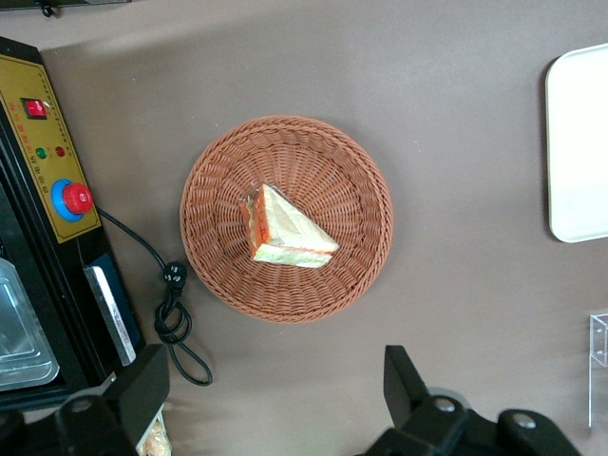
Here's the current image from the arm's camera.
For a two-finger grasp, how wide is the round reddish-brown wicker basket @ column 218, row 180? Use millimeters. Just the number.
291

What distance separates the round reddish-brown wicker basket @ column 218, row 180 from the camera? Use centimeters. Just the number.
53.1

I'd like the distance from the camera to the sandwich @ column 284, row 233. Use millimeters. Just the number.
449

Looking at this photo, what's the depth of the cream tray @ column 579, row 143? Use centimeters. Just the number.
51.2

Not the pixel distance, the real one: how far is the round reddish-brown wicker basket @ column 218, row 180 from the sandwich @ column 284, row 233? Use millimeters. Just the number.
150

